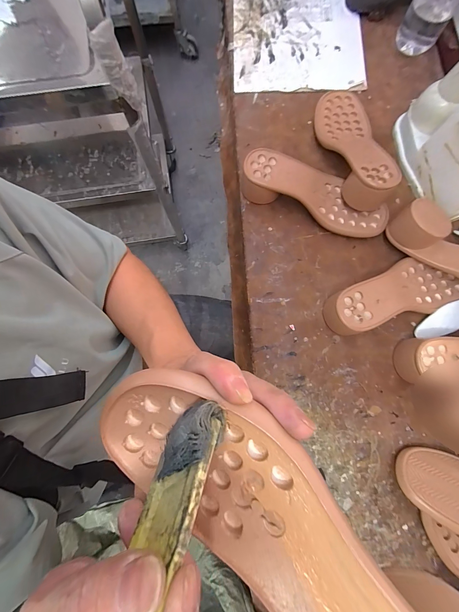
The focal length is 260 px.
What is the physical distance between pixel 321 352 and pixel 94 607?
0.346 m

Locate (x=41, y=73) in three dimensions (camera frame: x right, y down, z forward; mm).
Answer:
(-318, -393, 445)

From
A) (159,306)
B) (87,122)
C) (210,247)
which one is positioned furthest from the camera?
(210,247)

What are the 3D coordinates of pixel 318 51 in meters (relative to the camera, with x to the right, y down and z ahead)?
(0.162, -0.466, 0.481)

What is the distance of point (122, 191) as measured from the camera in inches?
27.48

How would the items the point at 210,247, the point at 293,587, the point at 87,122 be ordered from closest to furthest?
the point at 293,587 < the point at 87,122 < the point at 210,247

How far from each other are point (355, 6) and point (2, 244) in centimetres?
70.8

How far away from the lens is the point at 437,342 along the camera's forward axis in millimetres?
342

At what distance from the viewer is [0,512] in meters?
0.186

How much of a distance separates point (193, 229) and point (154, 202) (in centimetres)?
22.4

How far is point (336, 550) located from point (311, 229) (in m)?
0.390

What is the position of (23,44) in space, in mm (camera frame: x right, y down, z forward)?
(-364, -462, 464)

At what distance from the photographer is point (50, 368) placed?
21.6cm

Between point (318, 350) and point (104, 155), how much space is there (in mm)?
760

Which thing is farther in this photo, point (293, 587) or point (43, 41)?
point (43, 41)

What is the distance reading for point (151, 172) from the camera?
650 millimetres

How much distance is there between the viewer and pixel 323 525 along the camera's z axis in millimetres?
123

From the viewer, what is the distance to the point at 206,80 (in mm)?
1348

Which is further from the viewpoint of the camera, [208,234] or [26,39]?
[208,234]

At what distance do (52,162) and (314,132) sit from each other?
2.312 ft

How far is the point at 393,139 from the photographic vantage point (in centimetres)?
44.8

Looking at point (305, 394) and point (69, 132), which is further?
point (69, 132)

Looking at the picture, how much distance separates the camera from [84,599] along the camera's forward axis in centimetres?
9.2
